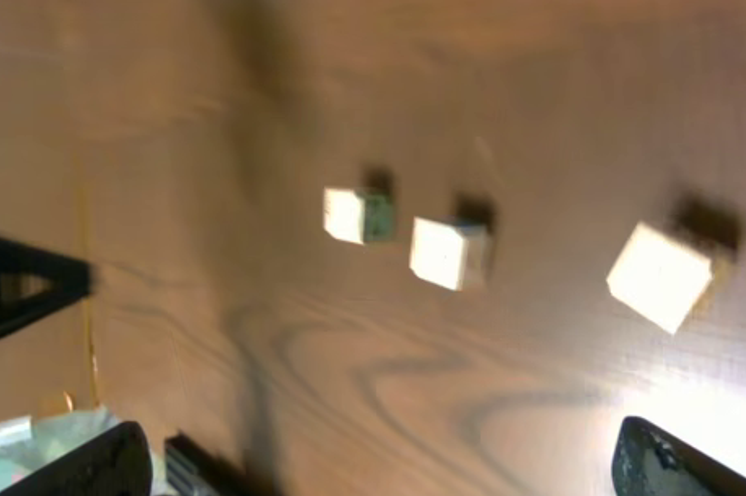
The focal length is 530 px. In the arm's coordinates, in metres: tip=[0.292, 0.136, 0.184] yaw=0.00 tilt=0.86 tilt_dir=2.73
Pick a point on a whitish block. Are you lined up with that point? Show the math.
Whitish block: pixel (660, 275)
Spot straight below the gripper: (674, 328)
Error right in the image ≈ -0.006 m
Error up in the image ≈ 0.020 m
Image right, in the arm's axes = (cos(yaw), sin(yaw)) = (cos(0.00), sin(0.00)) = (1.000, 0.000)
Image up, in the arm's axes = (-sin(yaw), cos(yaw)) = (0.000, 1.000)
Move = error right * image right + error up * image up = -0.006 * (1.000, 0.000) + 0.020 * (0.000, 1.000) = (-0.006, 0.020) m
New position = tip + move = (0.292, 0.136) + (-0.006, 0.020) = (0.286, 0.156) m
Distance to move = sqrt((-0.006)^2 + 0.020^2) = 0.021 m
Lined up (within 0.02 m)? 0.021 >= 0.02, so no
